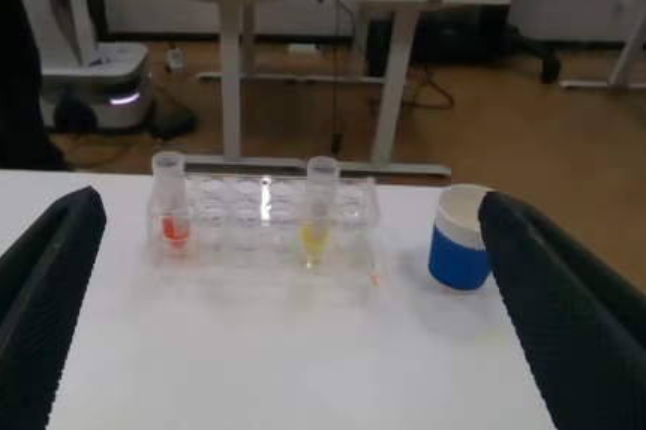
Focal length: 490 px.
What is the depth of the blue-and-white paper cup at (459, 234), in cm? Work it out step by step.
Actual size ≈ 10.6 cm
Edge pixels: (459, 289), (460, 185)
Size in pixels = √((460 − 459)² + (289 − 185)²) = 104 px
Depth = focal length × actual size ÷ size in pixels = 490 × 10.6 ÷ 104 = 49.9 cm
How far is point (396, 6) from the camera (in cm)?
156.6
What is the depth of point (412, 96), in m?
2.613
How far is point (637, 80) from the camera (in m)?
2.795
